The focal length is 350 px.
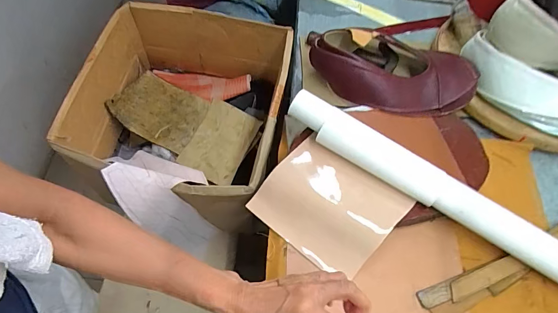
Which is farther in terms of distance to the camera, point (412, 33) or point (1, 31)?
point (1, 31)

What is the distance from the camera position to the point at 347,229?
0.473 meters

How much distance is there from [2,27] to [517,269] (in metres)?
1.749

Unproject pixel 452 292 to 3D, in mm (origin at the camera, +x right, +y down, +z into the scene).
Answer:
(224, 178, 461)

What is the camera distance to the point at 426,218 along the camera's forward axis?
49.9 centimetres

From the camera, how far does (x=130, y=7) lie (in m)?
0.683

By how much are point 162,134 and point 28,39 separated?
0.989 m

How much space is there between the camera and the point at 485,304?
45.9cm

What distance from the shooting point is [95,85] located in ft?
1.949

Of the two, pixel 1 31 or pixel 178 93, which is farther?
pixel 1 31

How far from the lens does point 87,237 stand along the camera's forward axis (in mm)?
295

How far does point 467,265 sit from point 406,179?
5.69 inches

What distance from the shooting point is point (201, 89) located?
79.4 centimetres

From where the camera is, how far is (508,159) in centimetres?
59.4

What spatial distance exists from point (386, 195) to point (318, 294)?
0.207 m

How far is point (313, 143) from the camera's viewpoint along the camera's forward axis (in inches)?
21.08

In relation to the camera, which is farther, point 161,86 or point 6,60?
point 6,60

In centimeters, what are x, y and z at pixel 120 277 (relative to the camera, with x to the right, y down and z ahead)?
(-14.9, 11.3, 31.1)

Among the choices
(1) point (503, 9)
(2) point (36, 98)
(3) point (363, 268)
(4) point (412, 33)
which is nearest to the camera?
(3) point (363, 268)

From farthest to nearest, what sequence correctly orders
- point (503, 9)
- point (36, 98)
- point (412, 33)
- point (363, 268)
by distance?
point (36, 98), point (412, 33), point (503, 9), point (363, 268)

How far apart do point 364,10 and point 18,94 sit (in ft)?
4.108

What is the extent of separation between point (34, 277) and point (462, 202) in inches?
22.63

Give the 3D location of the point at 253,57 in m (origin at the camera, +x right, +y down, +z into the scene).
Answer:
(-0.056, -0.212, 0.755)
